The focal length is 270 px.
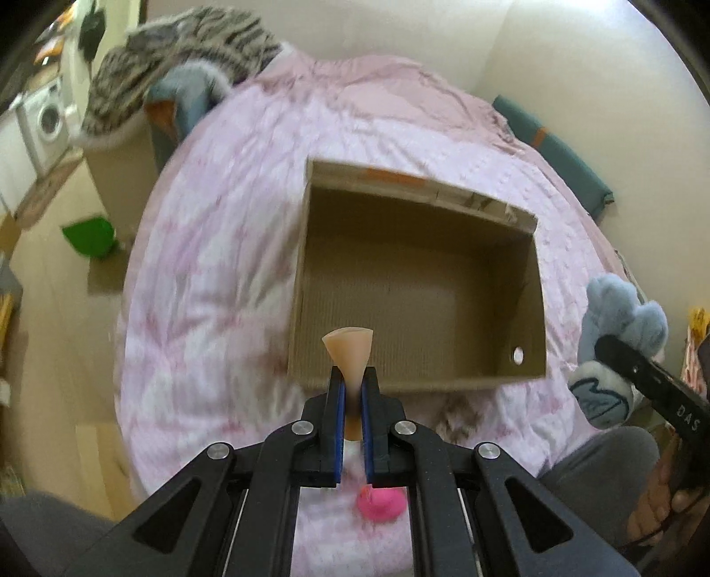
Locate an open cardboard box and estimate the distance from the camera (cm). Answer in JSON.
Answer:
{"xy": [528, 310], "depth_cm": 29.3}

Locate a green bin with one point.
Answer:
[89,236]

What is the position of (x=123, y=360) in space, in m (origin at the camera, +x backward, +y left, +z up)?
(-0.237, 0.273, -0.070)

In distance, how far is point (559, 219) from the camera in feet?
2.234

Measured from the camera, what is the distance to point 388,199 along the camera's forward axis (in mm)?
261

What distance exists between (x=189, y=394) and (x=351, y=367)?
0.233 m

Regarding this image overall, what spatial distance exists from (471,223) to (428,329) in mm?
143

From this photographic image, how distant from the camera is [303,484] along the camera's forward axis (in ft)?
0.205

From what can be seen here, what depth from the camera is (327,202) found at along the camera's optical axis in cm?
26.9

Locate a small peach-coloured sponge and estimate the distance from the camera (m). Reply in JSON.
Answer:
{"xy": [348, 351], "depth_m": 0.110}

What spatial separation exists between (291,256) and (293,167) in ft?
0.745

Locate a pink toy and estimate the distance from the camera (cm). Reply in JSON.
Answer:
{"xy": [381, 503], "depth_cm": 20.0}

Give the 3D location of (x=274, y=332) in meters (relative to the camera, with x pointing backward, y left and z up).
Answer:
(-0.299, 0.087, -0.034)

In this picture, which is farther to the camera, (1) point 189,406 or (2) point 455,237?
(2) point 455,237

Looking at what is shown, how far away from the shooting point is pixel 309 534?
193 millimetres

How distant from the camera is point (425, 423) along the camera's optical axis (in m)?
0.289

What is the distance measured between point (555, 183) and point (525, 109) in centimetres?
66.5

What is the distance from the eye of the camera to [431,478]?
52 mm

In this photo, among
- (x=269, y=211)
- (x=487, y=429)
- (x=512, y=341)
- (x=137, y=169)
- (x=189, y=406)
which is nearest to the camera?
(x=189, y=406)

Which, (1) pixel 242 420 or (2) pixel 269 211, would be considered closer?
(1) pixel 242 420

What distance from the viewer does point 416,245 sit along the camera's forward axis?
0.360 metres

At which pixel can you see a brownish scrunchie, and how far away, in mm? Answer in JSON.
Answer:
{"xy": [456, 415], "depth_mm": 296}
